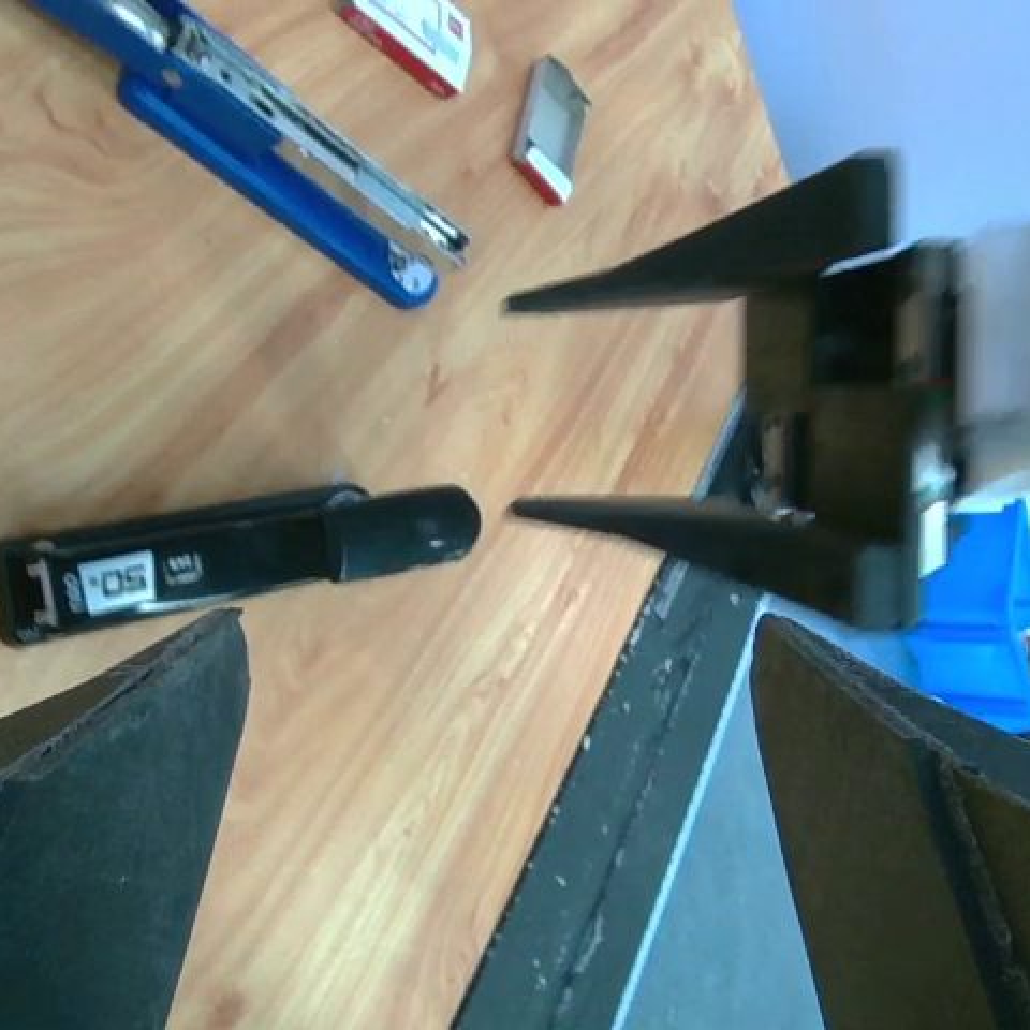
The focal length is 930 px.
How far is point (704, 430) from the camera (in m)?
0.643
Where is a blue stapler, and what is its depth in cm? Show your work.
Pixel: (219, 108)
Edge pixels: (214, 172), (282, 86)
Size in the image = √((282 − 214)² + (172 − 86)²) = 110 px
Actual size ≈ 3.8 cm
Distance = focal length × actual size ÷ size in the image = 930 × 3.8 ÷ 110 = 32.1 cm
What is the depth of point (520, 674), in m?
0.461
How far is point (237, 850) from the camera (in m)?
0.326
